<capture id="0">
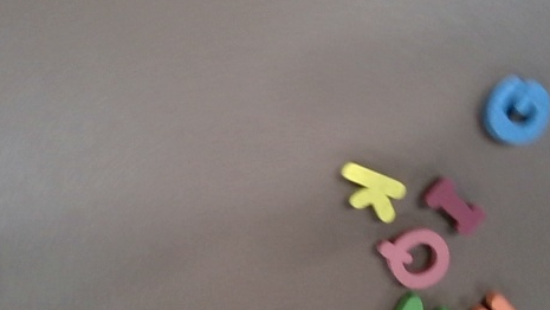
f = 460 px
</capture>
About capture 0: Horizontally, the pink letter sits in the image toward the right.
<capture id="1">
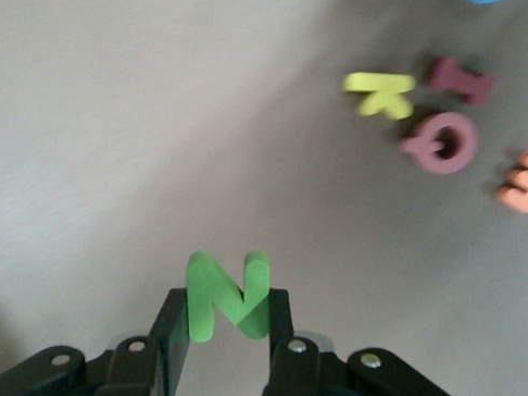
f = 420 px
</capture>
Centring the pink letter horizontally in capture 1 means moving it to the left.
